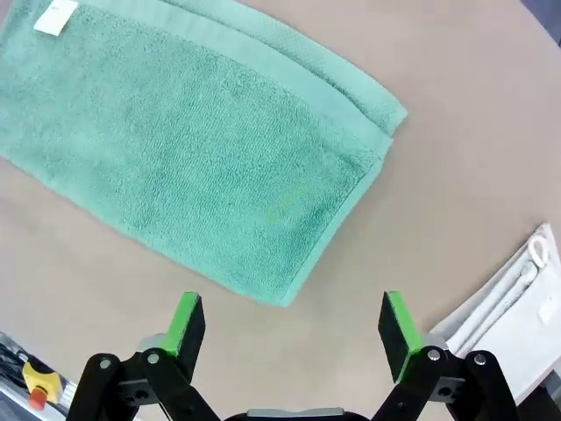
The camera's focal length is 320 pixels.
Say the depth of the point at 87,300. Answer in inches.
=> The point at 87,300 sits about 10.1 inches away.
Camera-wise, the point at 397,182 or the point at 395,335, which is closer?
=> Should be the point at 395,335.
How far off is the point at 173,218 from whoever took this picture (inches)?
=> Around 8.9 inches.
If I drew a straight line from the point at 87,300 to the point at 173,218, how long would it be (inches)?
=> About 5.3 inches, straight-line.
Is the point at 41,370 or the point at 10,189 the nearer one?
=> That's the point at 10,189.
